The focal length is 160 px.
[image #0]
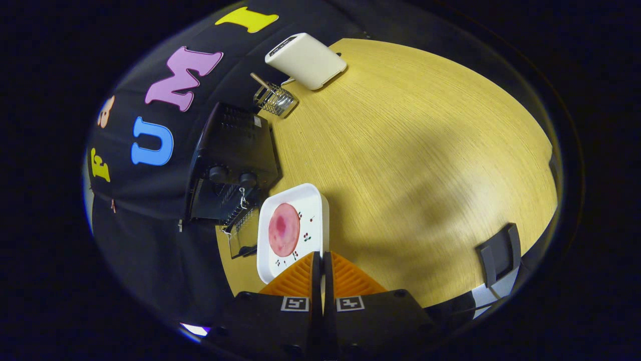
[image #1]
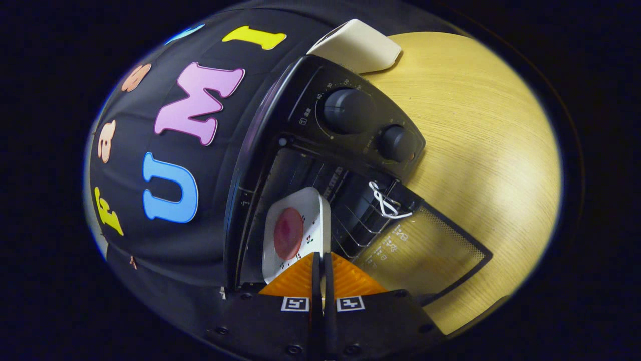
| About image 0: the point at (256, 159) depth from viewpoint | 0.320 metres. |
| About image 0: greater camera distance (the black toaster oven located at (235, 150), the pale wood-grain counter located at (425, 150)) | The black toaster oven. |
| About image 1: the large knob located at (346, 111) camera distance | 0.095 metres. |
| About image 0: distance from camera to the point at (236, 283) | 0.533 metres. |
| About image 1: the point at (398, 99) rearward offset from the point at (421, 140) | 0.073 metres. |
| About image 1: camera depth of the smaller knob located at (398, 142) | 0.130 metres. |
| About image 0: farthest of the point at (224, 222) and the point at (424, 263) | The point at (224, 222). |
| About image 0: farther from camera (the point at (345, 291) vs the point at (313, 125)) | The point at (313, 125). |
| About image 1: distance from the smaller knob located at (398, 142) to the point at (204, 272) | 0.985 metres. |
